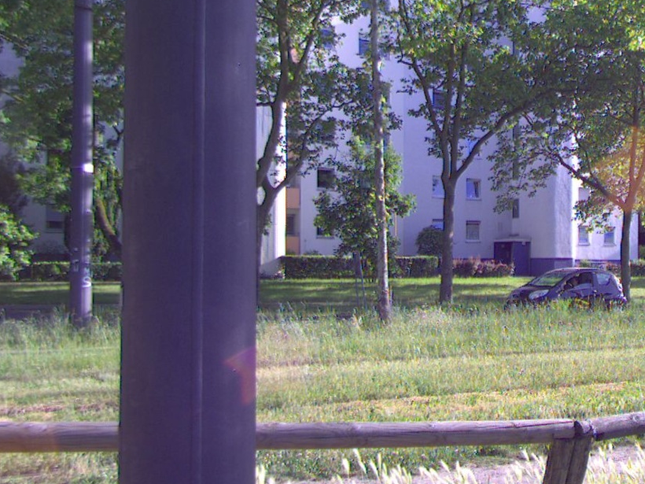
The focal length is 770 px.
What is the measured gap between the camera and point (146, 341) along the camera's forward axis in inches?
446

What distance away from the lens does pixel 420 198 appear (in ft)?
166

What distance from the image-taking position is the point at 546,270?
49.5 meters

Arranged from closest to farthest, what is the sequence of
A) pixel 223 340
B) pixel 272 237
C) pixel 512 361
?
1. pixel 512 361
2. pixel 223 340
3. pixel 272 237

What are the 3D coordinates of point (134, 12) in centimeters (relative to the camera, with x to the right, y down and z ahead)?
(-41, -50, 192)

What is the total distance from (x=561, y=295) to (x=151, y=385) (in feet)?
37.4

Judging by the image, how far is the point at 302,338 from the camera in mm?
12010

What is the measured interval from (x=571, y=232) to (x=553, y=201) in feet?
22.2

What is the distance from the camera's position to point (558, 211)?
49.9 meters

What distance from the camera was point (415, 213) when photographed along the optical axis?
50.4 meters

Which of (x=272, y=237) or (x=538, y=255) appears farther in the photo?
(x=538, y=255)

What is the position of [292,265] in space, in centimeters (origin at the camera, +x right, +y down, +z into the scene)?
(-143, 123, 4191)

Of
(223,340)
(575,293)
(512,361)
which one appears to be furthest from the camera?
(575,293)

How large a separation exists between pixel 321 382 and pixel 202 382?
1249 millimetres

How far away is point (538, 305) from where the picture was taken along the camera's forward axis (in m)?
16.4

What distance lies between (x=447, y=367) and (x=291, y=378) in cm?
173

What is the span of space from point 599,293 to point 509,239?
3476cm

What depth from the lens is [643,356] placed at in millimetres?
9450

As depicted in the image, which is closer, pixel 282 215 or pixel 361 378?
pixel 361 378

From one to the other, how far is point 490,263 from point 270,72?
79.2 ft

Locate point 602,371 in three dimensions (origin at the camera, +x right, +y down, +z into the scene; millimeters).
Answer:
(3313, 1506, 8796)

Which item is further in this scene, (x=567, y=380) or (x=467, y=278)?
(x=467, y=278)

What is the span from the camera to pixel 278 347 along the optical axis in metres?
11.4
